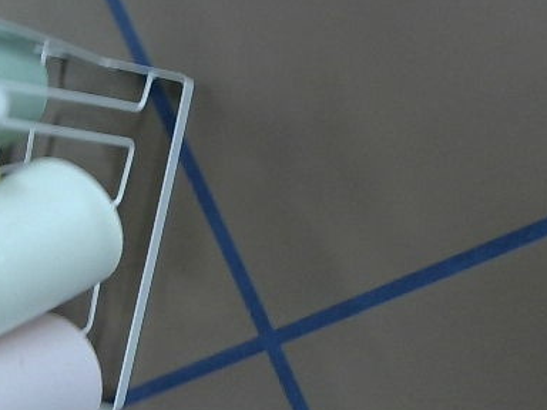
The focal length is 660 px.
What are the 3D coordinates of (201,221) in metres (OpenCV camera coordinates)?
(-0.046, 0.010, 0.425)

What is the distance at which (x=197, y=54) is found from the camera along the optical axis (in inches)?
16.61

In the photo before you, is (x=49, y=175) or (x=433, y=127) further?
(x=433, y=127)

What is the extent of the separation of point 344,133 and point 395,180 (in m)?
0.042

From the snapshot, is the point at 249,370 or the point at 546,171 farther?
the point at 249,370

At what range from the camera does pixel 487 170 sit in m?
0.386

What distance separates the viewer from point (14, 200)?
0.309 m

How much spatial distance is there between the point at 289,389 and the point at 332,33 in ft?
0.723

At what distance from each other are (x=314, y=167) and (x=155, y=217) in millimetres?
106

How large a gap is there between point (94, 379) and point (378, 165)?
0.199 meters

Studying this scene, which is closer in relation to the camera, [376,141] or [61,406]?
[61,406]

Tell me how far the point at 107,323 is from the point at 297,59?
0.694 ft

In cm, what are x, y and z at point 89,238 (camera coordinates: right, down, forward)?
(-9.1, 1.6, 32.6)

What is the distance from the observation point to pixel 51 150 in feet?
1.460

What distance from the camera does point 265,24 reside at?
41.2cm

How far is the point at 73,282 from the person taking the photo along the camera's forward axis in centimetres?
32.2

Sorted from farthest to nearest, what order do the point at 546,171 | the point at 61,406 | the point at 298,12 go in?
the point at 298,12 > the point at 546,171 > the point at 61,406

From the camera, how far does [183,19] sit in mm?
423

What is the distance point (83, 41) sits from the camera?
1.439 ft

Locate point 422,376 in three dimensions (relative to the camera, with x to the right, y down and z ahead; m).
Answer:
(0.087, 0.100, 0.398)

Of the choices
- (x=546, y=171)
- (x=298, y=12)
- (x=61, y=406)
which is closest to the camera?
(x=61, y=406)

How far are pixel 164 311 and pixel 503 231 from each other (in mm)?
214

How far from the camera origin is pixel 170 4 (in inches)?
16.74
